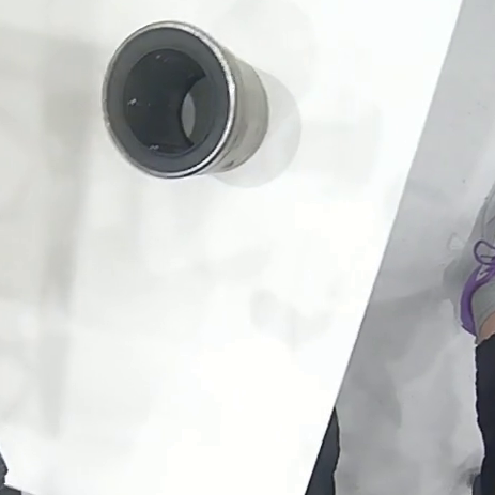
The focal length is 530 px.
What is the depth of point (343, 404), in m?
0.919
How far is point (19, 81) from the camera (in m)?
0.262
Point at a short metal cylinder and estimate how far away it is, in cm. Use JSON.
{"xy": [185, 108], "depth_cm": 23.9}
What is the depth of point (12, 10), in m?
0.253
